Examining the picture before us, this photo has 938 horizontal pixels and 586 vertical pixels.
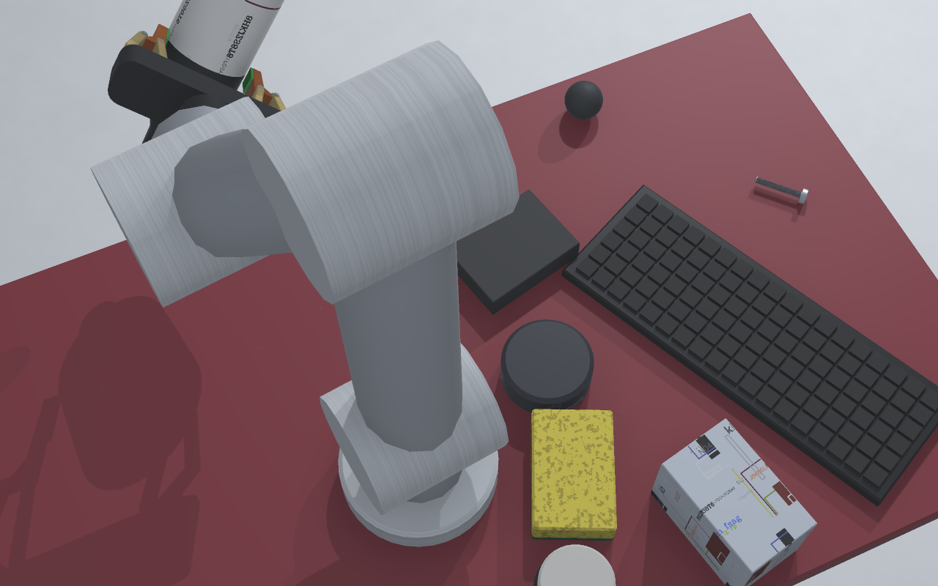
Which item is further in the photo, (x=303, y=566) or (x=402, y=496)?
(x=303, y=566)

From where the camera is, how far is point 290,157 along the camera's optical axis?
0.636 meters

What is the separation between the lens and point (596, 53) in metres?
2.372

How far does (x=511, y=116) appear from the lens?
4.270ft

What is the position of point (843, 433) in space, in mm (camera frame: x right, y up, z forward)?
(336, -126, 1116)

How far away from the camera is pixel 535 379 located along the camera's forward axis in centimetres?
112.3

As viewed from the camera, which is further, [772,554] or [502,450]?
[502,450]

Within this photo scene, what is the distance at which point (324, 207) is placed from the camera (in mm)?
633

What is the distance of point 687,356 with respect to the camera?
3.793ft

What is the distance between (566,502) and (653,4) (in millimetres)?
1570

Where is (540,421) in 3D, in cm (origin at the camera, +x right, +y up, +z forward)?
(6.4, -11.5, 110.8)

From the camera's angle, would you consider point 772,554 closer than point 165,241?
No

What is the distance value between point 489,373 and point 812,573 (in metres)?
0.337

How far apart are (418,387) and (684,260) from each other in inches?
17.05

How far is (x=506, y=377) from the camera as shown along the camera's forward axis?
44.38 inches

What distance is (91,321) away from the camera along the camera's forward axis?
3.913ft

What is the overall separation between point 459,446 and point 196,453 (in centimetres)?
28.6
